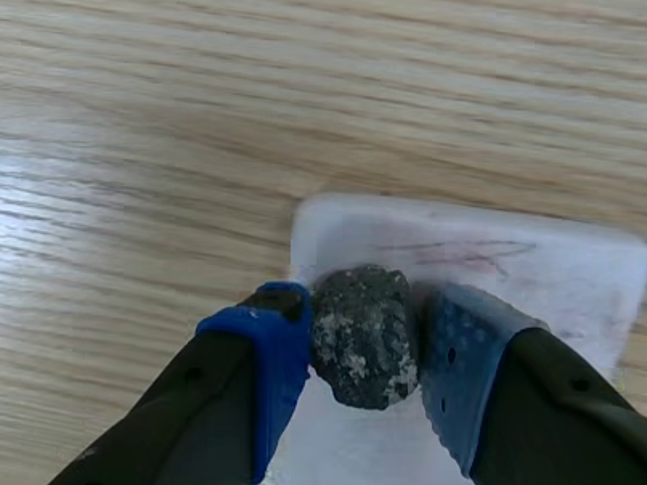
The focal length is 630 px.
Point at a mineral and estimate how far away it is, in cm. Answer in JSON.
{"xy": [365, 325], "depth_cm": 12.7}
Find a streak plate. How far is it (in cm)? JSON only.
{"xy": [540, 281], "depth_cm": 11.9}
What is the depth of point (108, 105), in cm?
12.1
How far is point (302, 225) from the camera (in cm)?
12.2
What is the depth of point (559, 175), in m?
0.11
